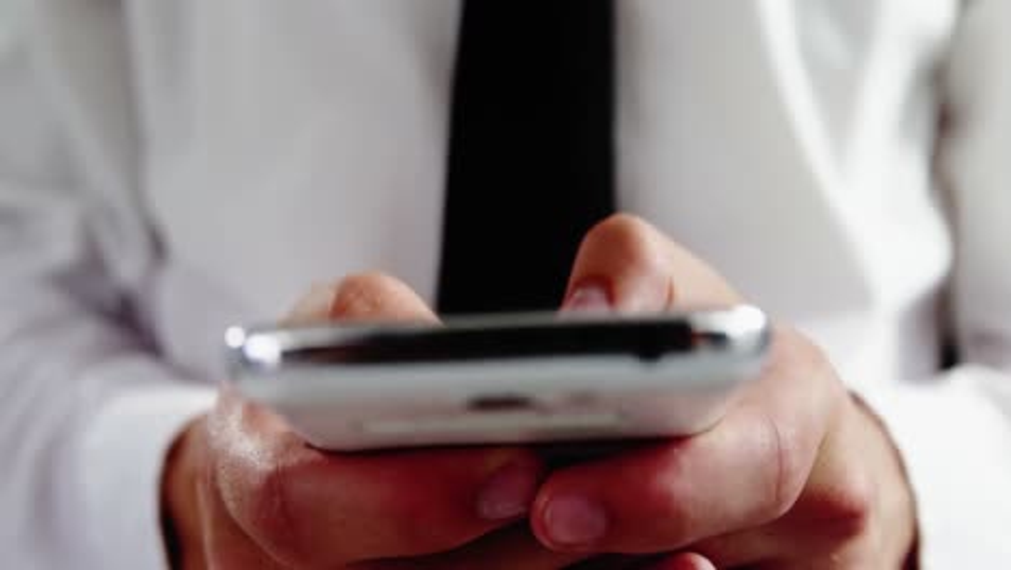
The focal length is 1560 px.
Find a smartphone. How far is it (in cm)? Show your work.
Location: (502, 376)
Opposite edges: (238, 385), (761, 363)
Size in the image = sqrt((761 - 238)**2 + (385 - 363)**2) = 523 px
True size ~ 6.7 cm
Distance from the camera = focal length * true size / size in the image = 1560 * 6.7 / 523 = 20.0 cm
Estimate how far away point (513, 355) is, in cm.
19.7
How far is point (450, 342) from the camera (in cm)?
19.7
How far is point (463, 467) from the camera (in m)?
0.236
